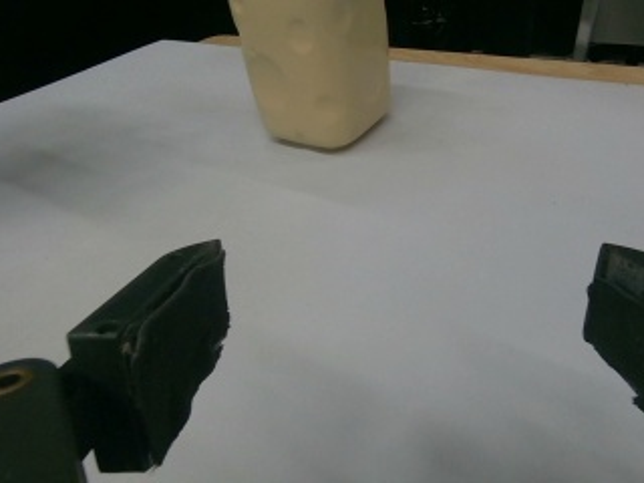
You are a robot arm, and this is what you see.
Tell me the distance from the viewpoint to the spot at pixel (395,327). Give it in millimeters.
191
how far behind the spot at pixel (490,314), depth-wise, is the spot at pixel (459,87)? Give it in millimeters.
183
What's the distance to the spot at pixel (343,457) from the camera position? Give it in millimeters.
153
